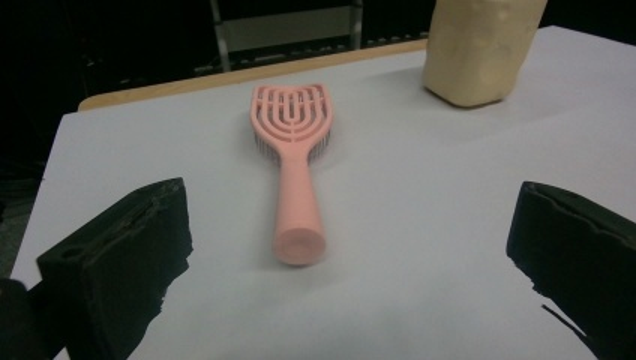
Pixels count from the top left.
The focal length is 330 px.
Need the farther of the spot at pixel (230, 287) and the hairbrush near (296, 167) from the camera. hairbrush near (296, 167)
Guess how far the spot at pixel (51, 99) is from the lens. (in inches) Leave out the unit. 46.3
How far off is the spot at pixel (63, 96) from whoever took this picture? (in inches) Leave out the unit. 47.2
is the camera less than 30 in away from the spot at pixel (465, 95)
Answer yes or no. yes
